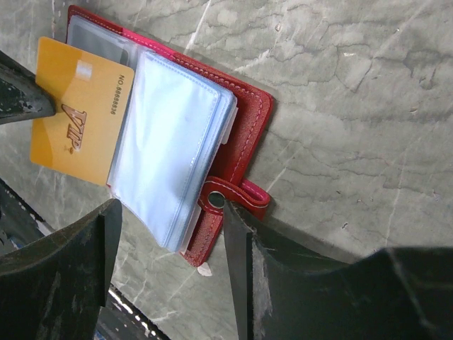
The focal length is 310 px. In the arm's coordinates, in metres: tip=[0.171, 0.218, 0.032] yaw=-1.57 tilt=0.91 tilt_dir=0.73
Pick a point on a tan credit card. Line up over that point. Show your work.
Tan credit card: pixel (87, 81)
Where the gripper would land: (188, 200)
Gap right in the image ≈ -0.062 m
Gap up in the image ≈ 0.061 m
Image right, in the arm's axes = (cos(yaw), sin(yaw)) = (cos(-1.57), sin(-1.57)) = (0.001, -1.000)
Image up, in the arm's axes = (-sin(yaw), cos(yaw)) = (1.000, 0.001)
Move = gap right * image right + gap up * image up = -0.062 * (0.001, -1.000) + 0.061 * (1.000, 0.001) = (0.061, 0.062) m
New position = tip + move = (0.171, 0.218) + (0.061, 0.062) = (0.232, 0.280) m
Length of the move = sqrt(0.061^2 + 0.062^2) = 0.087 m
Already lined up (within 0.02 m)? 0.087 >= 0.02, so no
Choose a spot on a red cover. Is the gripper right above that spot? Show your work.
Red cover: pixel (225, 180)
Where the gripper would land: (188, 200)
Gap right in the image ≈ 0.019 m
Gap up in the image ≈ 0.013 m
Image right, in the arm's axes = (cos(yaw), sin(yaw)) = (cos(-1.57), sin(-1.57)) = (0.001, -1.000)
Image up, in the arm's axes = (-sin(yaw), cos(yaw)) = (1.000, 0.001)
Move = gap right * image right + gap up * image up = 0.019 * (0.001, -1.000) + 0.013 * (1.000, 0.001) = (0.013, -0.019) m
New position = tip + move = (0.171, 0.218) + (0.013, -0.019) = (0.184, 0.199) m
Length of the move = sqrt(0.013^2 + (-0.019)^2) = 0.023 m
Lined up (within 0.02 m)? 0.023 >= 0.02, so no
